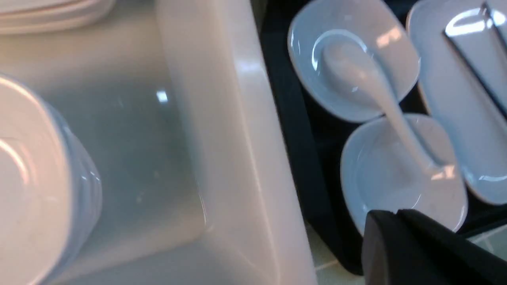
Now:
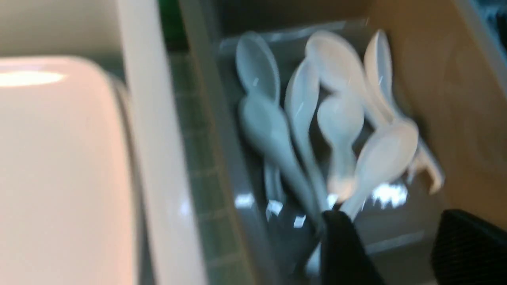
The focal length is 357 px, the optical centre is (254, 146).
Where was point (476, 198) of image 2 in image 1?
out of view
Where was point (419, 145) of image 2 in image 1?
out of view
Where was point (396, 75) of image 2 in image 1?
out of view
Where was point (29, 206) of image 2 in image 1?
out of view
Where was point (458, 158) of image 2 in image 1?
out of view
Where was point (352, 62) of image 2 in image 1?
out of view
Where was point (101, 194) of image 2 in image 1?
out of view
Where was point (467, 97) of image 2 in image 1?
out of view
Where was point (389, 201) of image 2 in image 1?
out of view
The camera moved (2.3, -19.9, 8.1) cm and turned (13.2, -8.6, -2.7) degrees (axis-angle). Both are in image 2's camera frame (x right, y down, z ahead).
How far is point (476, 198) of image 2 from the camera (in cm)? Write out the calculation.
Same point in image 1: out of view, so can't triangulate
Estimated depth ≈ 28.2 cm
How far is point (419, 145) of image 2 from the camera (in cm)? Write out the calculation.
Same point in image 1: out of view, so can't triangulate
Estimated depth ≈ 29.1 cm
